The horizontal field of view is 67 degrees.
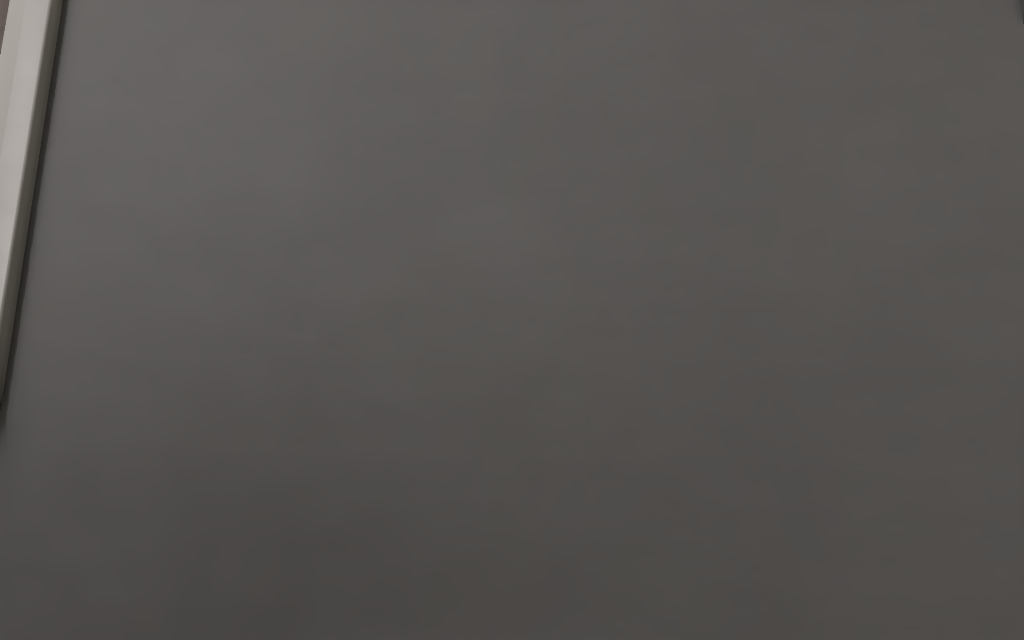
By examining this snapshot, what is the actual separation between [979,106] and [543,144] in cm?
33.8

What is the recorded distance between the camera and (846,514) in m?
0.544

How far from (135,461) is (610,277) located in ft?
1.361

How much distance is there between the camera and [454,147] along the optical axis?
2.154ft

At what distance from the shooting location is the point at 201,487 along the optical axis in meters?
0.621

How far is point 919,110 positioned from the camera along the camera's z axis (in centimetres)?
60.3

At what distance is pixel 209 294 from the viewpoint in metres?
0.659

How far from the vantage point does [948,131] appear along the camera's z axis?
1.956 feet

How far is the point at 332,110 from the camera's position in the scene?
683 millimetres

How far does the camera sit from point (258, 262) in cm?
65.9

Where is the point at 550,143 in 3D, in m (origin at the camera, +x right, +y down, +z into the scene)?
(0.032, -0.147, 0.644)

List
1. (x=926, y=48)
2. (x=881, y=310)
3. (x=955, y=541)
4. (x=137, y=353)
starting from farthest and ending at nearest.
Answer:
(x=137, y=353), (x=926, y=48), (x=881, y=310), (x=955, y=541)

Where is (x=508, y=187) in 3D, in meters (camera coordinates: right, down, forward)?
(-0.003, -0.110, 0.641)

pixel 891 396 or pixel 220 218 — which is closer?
pixel 891 396

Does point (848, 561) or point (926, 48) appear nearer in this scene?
point (848, 561)

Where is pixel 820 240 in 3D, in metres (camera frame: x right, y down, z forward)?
(0.236, -0.061, 0.592)

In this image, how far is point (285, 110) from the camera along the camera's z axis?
0.690m

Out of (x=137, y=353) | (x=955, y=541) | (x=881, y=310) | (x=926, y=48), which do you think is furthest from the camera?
(x=137, y=353)

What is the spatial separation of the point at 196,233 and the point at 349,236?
0.140 metres

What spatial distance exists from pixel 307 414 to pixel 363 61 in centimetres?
31.5

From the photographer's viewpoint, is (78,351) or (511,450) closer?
(511,450)

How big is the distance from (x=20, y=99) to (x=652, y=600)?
709mm

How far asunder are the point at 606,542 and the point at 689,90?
0.366 metres
